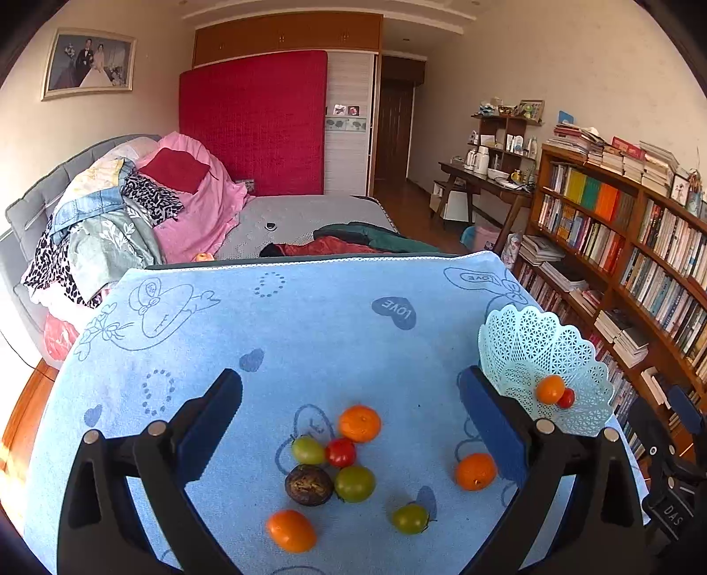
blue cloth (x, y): (309, 319)
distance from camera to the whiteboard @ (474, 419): No whiteboard in this image
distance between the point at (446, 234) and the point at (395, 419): 271.5 centimetres
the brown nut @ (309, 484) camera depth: 17.9 centimetres
